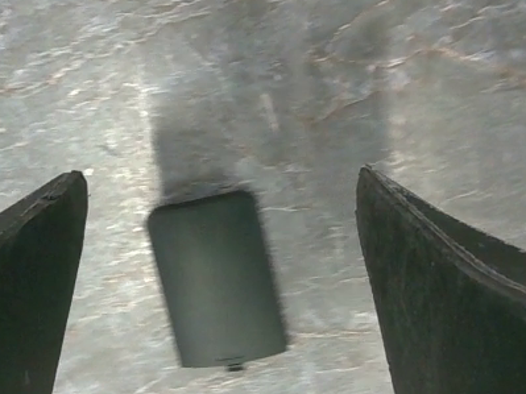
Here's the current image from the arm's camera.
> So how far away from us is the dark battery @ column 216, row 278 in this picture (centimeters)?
19.3cm or so.
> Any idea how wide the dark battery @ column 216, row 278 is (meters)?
Approximately 0.039m.
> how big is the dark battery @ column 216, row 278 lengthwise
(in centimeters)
It measures roughly 6.0cm.
